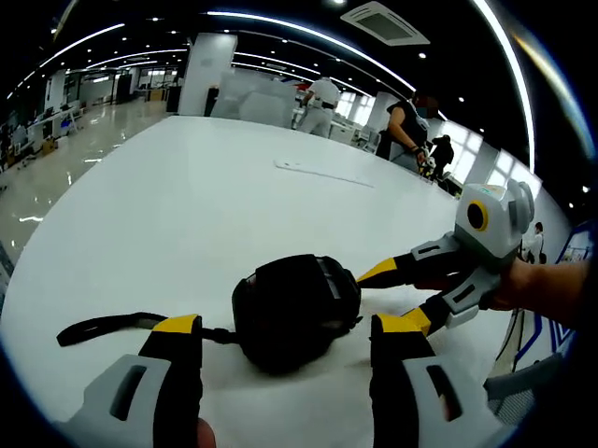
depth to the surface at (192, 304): 151 millimetres.
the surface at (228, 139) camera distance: 562 millimetres.
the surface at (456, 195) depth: 1433 millimetres.
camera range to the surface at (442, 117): 4077 millimetres.
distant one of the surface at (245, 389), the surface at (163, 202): The surface at (163, 202).
